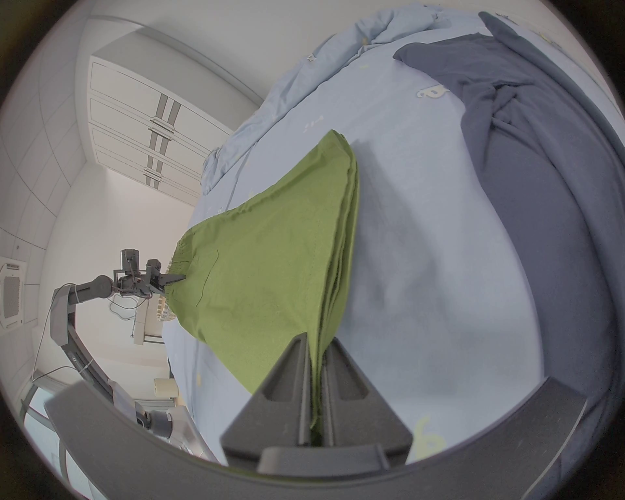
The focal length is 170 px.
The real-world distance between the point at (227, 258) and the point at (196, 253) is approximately 17.7 cm.
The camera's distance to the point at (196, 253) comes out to 37.5 cm.
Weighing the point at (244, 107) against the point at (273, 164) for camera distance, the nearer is the point at (273, 164).
